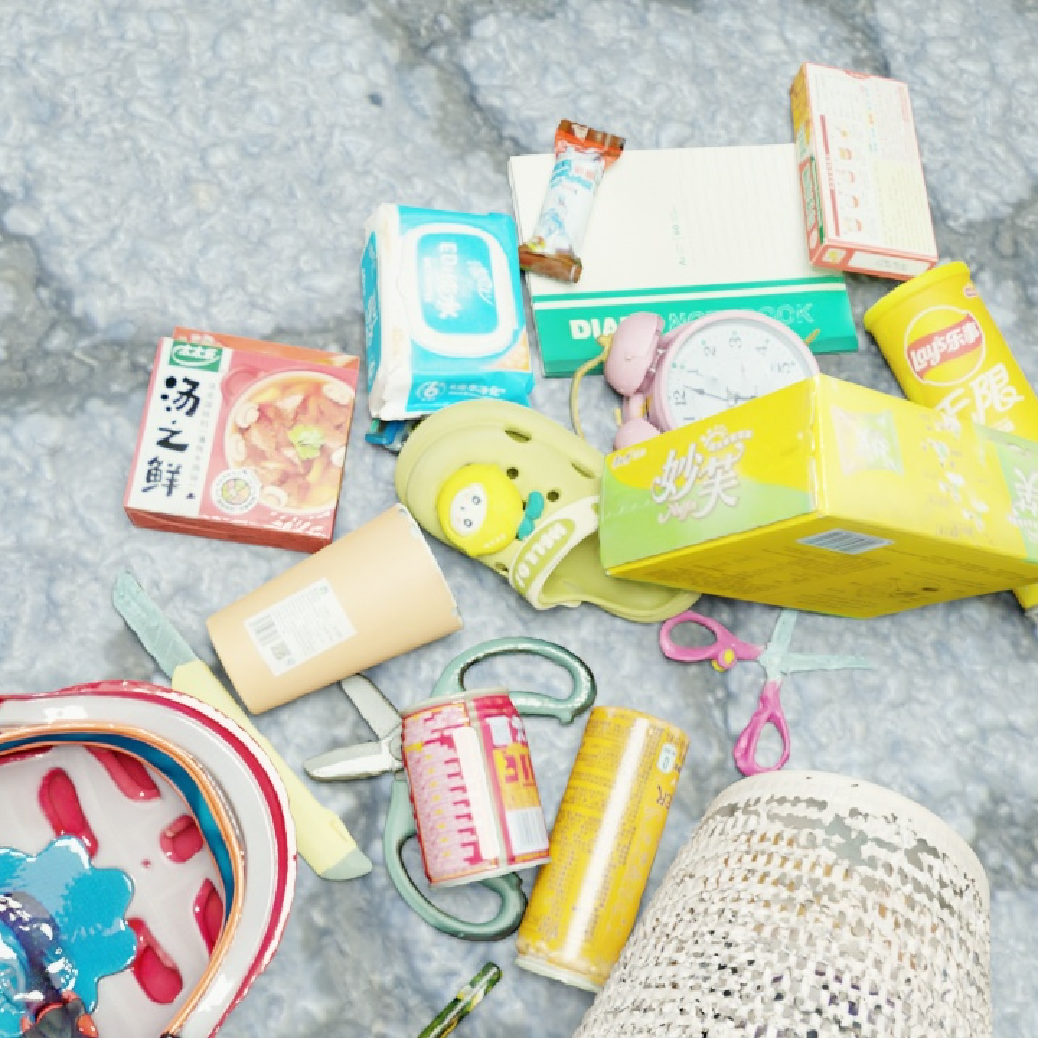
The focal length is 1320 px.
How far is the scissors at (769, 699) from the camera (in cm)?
77.8
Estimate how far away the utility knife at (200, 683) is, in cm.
71.6
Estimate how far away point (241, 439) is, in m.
0.729
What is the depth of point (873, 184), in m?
0.840
